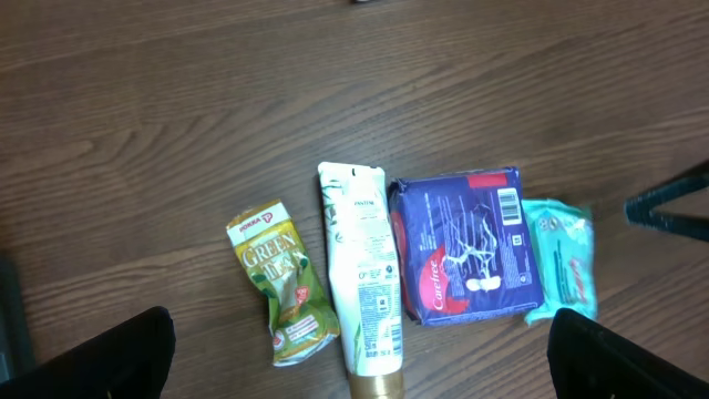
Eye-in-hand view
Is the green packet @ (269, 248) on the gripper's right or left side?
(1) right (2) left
2
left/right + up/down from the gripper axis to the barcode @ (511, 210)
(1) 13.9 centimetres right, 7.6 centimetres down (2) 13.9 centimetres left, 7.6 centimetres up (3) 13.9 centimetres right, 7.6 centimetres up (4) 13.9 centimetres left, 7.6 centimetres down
1
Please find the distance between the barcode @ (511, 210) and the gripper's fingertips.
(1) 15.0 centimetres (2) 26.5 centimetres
2
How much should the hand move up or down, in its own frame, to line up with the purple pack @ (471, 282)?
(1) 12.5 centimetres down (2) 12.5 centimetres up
1
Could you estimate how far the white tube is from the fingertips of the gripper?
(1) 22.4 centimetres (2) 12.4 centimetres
1
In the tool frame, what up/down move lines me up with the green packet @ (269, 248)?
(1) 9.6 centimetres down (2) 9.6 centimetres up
1
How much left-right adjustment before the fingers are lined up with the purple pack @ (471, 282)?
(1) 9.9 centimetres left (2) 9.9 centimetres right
2
